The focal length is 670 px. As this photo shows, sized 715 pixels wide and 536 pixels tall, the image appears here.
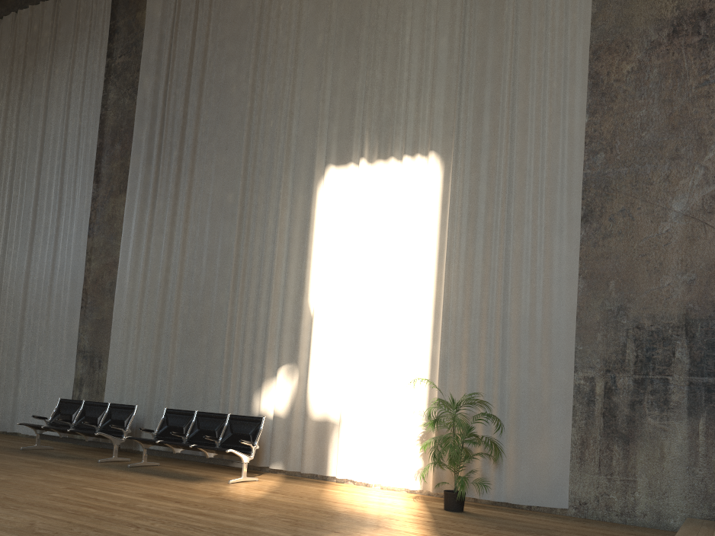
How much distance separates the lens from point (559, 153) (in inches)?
321

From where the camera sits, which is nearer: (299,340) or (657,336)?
(657,336)

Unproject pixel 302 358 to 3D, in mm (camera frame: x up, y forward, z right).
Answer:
(-1271, 9375, -769)

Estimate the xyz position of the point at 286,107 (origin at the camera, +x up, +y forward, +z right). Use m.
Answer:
(2.38, 10.49, -1.07)

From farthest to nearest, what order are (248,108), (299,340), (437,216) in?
(248,108) > (299,340) > (437,216)

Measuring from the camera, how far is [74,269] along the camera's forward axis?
40.2 ft

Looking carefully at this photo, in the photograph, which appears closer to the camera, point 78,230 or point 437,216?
point 437,216

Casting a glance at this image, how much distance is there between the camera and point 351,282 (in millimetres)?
9139

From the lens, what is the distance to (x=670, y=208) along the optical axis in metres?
7.54

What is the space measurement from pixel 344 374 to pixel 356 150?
10.4 ft

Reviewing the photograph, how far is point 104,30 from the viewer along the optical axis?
43.1 ft

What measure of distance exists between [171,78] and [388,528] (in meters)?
8.91

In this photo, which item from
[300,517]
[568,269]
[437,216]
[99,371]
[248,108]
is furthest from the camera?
[99,371]

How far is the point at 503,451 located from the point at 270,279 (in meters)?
4.22

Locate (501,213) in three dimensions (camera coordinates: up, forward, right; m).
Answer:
(0.65, 8.35, 1.77)

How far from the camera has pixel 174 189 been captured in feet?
37.1

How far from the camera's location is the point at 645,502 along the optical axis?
6.95 metres

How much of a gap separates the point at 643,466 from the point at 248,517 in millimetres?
4276

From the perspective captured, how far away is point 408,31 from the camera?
9.66 meters

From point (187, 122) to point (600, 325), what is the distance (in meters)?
7.49

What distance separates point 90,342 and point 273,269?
429 cm

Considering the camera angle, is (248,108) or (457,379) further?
(248,108)

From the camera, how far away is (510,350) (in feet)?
26.0
